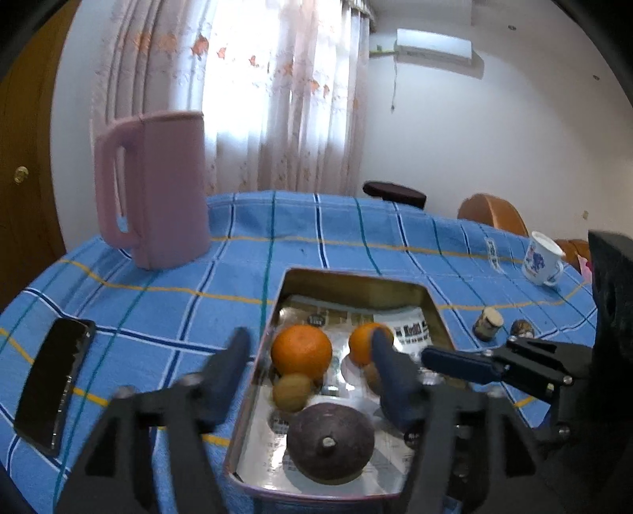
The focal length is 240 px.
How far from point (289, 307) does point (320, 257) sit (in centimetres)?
13.1

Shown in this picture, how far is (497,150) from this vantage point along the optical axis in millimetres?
1657

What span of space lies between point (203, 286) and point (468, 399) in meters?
0.27

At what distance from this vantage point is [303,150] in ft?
4.98

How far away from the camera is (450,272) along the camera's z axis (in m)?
0.36

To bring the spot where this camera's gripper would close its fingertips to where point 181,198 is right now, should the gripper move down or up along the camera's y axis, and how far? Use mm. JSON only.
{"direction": "up", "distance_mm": 130}

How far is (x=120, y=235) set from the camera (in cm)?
22.8

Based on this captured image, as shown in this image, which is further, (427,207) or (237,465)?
(427,207)

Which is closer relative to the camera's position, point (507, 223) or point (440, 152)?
point (507, 223)

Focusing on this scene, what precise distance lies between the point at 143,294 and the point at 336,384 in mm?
235

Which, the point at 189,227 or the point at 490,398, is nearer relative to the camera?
the point at 490,398

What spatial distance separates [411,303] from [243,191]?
3.801ft

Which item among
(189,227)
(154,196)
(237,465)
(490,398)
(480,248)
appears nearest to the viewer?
(490,398)

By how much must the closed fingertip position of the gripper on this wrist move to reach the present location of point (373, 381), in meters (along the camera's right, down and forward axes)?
(0.053, 0.057, 0.050)

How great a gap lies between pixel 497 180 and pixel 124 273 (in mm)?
2821

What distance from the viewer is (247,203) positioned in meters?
0.41

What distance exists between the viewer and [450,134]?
1.86 m

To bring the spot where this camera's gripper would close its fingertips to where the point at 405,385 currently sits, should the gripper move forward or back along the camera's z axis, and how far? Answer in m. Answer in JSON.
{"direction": "back", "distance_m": 0.053}

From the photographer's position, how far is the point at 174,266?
301 millimetres

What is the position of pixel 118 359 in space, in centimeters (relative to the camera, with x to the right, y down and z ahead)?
(-17.2, 8.1, 15.6)

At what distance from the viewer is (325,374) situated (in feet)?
0.60

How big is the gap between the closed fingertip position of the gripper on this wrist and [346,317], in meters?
0.12

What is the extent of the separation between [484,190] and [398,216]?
2.32 meters

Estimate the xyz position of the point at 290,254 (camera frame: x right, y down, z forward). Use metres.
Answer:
(-0.028, -0.024, 0.359)

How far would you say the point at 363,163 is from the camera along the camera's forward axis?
94.42 inches

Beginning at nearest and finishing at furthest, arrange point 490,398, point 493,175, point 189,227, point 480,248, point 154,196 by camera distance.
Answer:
1. point 490,398
2. point 154,196
3. point 189,227
4. point 480,248
5. point 493,175

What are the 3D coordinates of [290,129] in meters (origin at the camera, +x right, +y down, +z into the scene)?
(-0.113, -0.852, 1.287)
